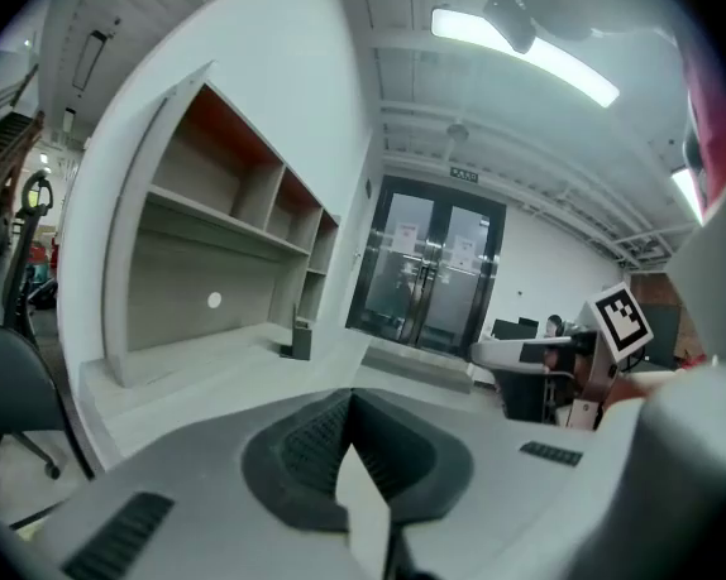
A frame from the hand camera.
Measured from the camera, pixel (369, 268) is 2.6m away.
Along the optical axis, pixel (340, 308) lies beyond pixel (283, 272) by 1.6m.
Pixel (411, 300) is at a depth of 2.6m.
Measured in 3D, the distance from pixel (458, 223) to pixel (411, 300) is 1.3m.
